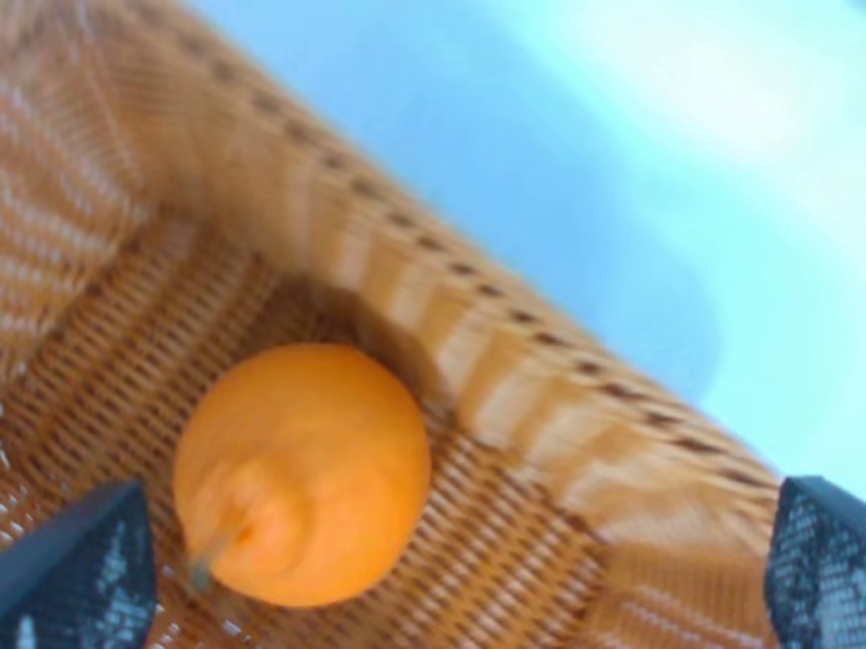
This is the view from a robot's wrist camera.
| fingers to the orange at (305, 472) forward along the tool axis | 4 inches. |
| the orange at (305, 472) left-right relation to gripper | Left. |
